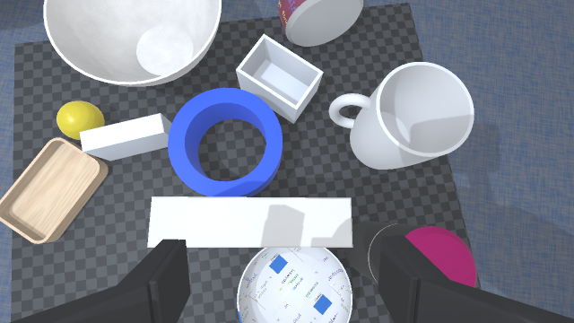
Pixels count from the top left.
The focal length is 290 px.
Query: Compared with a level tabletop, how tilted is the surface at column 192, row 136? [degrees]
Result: 90°
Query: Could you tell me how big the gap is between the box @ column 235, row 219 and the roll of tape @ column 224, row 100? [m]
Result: 0.004 m
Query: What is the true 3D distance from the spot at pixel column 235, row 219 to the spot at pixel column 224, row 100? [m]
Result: 0.149 m
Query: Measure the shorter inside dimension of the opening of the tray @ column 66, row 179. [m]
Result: 0.057 m
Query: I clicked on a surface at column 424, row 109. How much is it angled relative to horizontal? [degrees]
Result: 87°
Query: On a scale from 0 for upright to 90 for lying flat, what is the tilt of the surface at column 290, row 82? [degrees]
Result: 90°
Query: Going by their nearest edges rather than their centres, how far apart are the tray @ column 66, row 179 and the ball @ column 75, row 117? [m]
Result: 0.006 m
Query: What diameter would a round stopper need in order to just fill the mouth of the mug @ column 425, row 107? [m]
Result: 0.074 m
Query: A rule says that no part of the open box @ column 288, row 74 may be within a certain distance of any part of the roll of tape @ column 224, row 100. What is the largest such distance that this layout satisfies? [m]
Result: 0.011 m
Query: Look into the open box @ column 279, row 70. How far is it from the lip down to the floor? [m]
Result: 0.041 m
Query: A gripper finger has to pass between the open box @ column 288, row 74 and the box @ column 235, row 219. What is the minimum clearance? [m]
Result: 0.091 m
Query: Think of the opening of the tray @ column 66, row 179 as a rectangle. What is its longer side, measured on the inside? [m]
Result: 0.090 m
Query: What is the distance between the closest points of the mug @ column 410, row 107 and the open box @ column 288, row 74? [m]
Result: 0.026 m
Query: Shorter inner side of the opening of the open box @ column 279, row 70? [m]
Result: 0.043 m
